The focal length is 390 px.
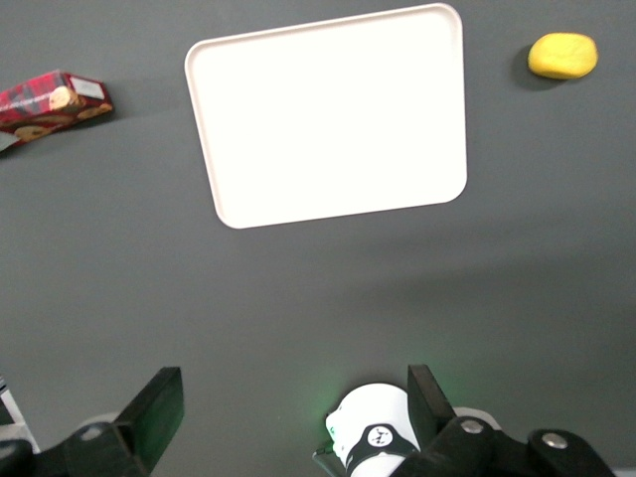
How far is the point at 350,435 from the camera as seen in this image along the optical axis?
640 mm

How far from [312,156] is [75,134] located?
35.0cm

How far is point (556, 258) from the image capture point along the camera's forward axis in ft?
1.976

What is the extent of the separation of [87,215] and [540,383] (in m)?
0.799

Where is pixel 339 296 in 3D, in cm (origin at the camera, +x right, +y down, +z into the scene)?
(3.0, 8.6, 62.6)

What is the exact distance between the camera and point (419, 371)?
137mm

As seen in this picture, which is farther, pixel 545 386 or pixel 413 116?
pixel 545 386

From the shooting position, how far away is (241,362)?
26.05 inches

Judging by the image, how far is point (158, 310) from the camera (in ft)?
2.089

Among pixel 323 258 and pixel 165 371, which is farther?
pixel 323 258

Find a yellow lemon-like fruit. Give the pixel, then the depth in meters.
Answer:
(561, 56), 0.494 meters

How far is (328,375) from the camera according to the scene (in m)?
0.667

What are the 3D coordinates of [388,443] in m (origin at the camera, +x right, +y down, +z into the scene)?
(0.103, 0.308, 0.590)

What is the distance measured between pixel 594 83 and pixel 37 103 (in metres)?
0.737

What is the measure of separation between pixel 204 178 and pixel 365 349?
381 millimetres

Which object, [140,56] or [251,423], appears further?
[251,423]

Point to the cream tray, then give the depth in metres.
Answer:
[328,114], 0.553 metres

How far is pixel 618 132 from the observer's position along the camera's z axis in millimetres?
544

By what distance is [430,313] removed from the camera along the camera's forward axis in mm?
632
